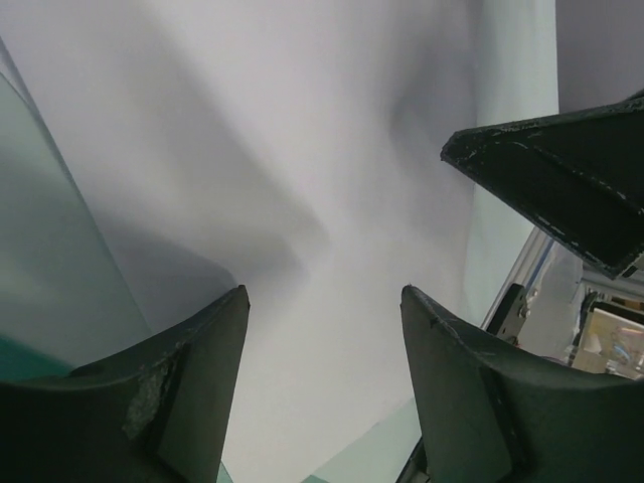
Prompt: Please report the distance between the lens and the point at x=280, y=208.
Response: 149 mm

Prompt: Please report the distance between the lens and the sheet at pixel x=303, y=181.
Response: 154 mm

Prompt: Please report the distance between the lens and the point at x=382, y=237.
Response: 204 mm

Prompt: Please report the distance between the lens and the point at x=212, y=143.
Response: 122 mm

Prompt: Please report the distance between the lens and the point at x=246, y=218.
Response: 139 mm

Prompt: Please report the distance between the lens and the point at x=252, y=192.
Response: 138 mm

